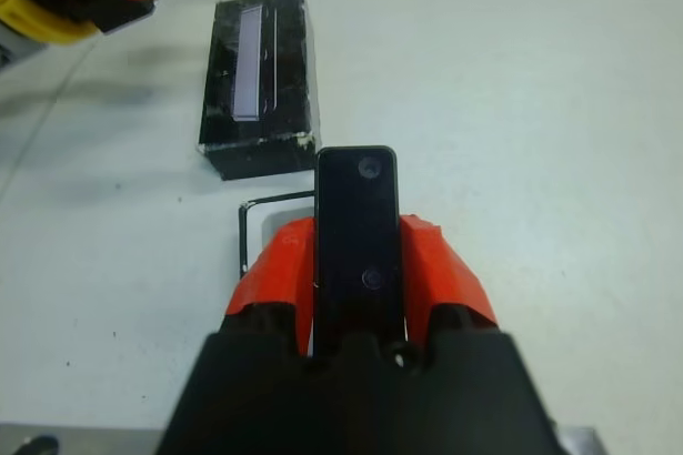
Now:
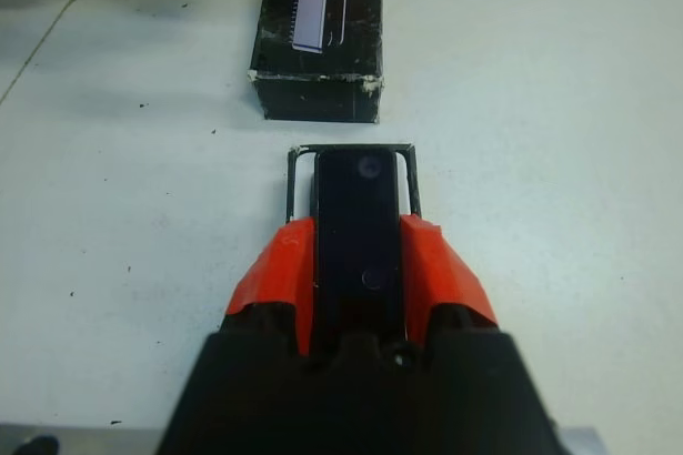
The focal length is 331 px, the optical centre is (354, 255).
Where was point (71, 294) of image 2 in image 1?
[67, 364]
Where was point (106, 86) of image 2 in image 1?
[86, 174]
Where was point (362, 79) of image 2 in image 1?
[295, 136]
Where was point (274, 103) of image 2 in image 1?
[227, 167]
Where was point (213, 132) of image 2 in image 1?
[179, 200]
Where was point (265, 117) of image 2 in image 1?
[223, 179]
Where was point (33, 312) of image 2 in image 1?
[38, 381]
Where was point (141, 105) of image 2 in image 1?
[117, 186]
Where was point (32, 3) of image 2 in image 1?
[18, 111]
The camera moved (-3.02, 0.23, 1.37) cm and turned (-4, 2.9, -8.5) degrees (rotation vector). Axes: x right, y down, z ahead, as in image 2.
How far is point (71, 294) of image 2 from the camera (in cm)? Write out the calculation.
In image 1: (67, 364)
Lens distortion: small
With the camera's turn undone = (67, 364) rotated by (4, -2.9, 8.5) degrees = (29, 298)
Shift in x = 29 - 71 = -42 px
Pixels from centre = 29 - 354 = -325 px
Depth = (focal length * move right - pixels from centre * move ahead) / shift = (331 * (-3.02) - (-325) * 1.37) / (-42) = (-999.62 - (-445.25)) / (-42) = -554.37 / (-42) = 13.2 cm
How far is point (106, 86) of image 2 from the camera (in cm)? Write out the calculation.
In image 1: (86, 174)
Lens distortion: small
With the camera's turn undone = (86, 174) rotated by (4, -2.9, 8.5) degrees = (68, 102)
Shift in x = 68 - 106 = -38 px
Pixels from centre = 68 - 354 = -286 px
Depth = (focal length * move right - pixels from centre * move ahead) / shift = (331 * (-3.02) - (-286) * 1.37) / (-38) = (-999.62 - (-391.82)) / (-38) = -607.8 / (-38) = 16.0 cm
